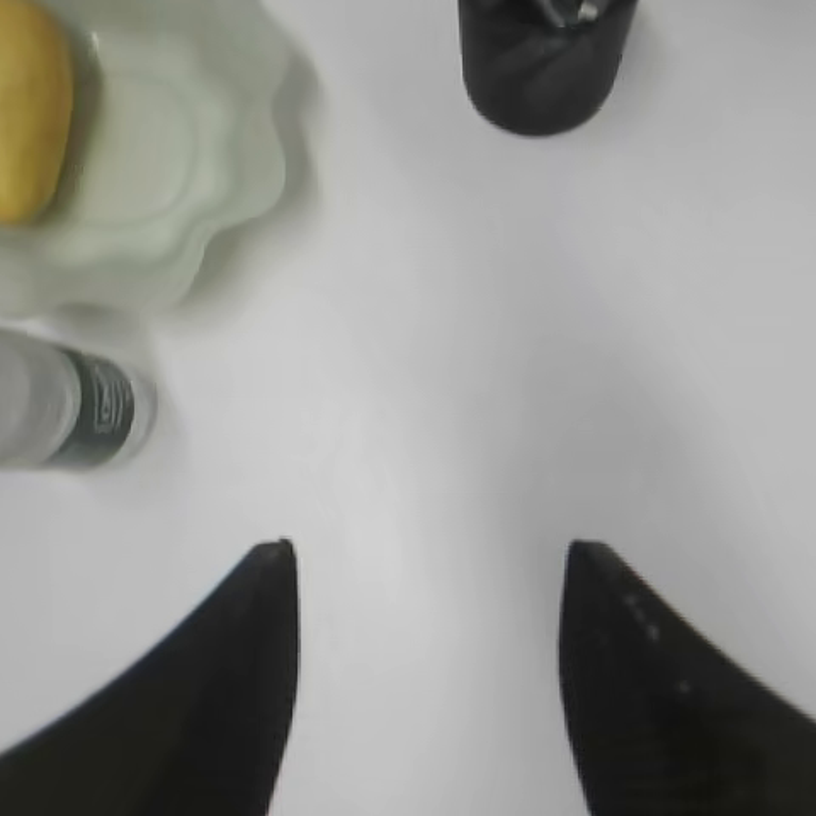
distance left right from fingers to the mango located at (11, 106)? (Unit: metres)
0.189 metres to the left.
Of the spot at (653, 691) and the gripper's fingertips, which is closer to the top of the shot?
The gripper's fingertips.
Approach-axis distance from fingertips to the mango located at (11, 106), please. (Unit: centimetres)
31.0 centimetres.
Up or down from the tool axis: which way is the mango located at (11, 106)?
Up.
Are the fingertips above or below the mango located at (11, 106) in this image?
Below.
